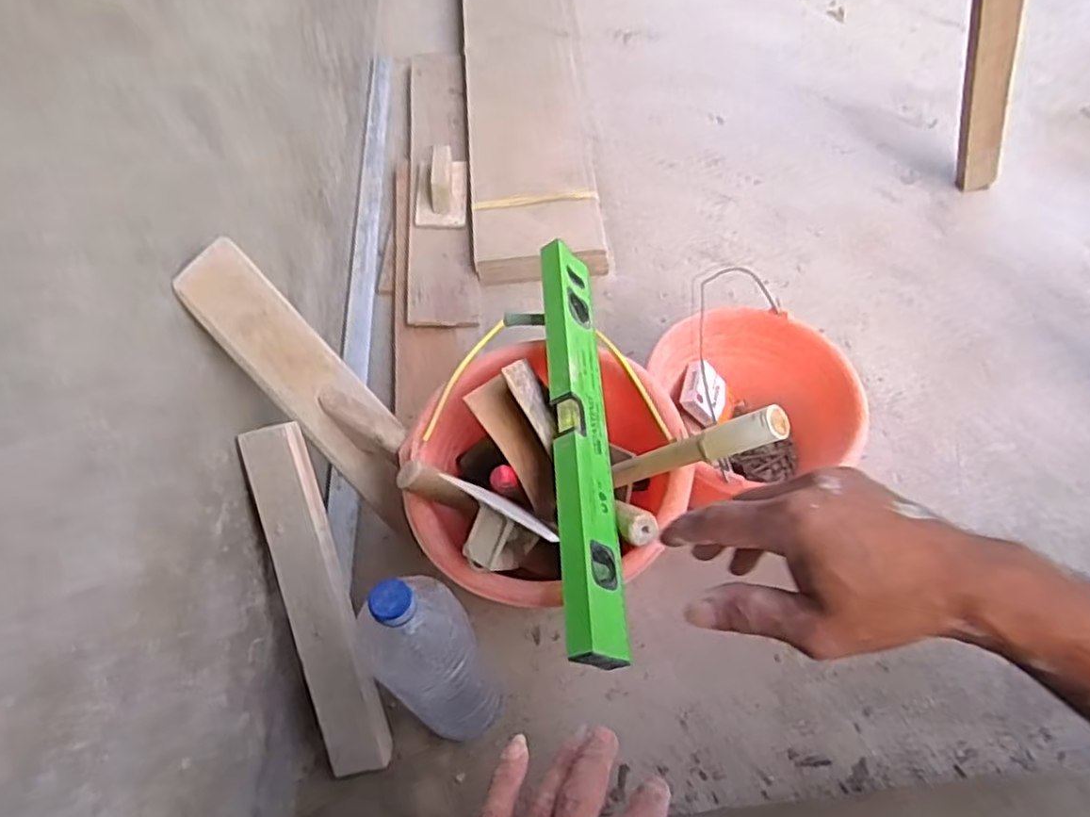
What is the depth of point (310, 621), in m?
0.676
